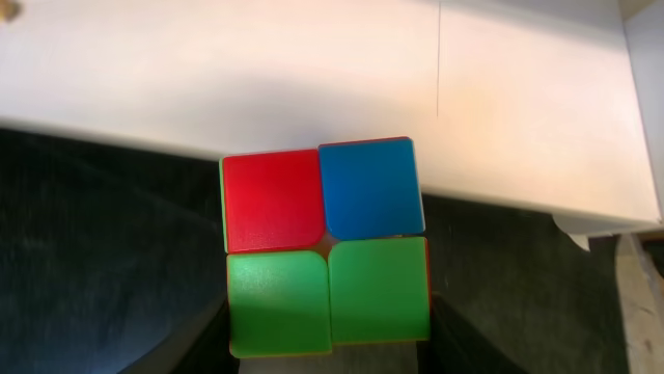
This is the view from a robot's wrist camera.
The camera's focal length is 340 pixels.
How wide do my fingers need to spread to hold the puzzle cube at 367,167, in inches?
0.9in
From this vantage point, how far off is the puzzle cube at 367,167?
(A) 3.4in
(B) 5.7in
(A) 3.4in
